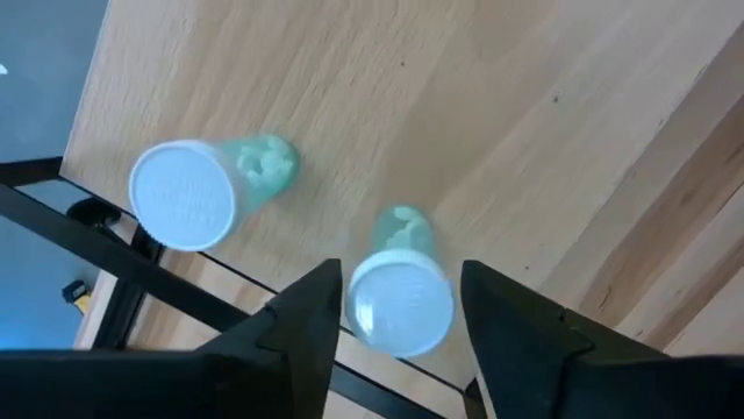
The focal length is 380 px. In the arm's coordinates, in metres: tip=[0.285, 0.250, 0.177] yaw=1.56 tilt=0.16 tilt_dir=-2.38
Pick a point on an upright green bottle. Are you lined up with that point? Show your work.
Upright green bottle: at (401, 296)
Where the gripper would land: (409, 278)
Error right in the image ≈ -0.001 m
Error up in the image ≈ 0.003 m
Image right, in the arm's axes = (cos(yaw), sin(yaw)) = (cos(1.56), sin(1.56)) = (0.011, 1.000)
Image up, in the arm's axes = (-sin(yaw), cos(yaw)) = (-1.000, 0.011)
Move = error right × image right + error up × image up = -0.001 × (0.011, 1.000) + 0.003 × (-1.000, 0.011) = (-0.003, -0.001) m
New position = tip + move = (0.285, 0.250) + (-0.003, -0.001) = (0.282, 0.249) m
Distance to move = √((-0.003)² + (-0.001)²) = 0.003 m
Lined up (within 0.02 m)? 0.003 < 0.02, so yes
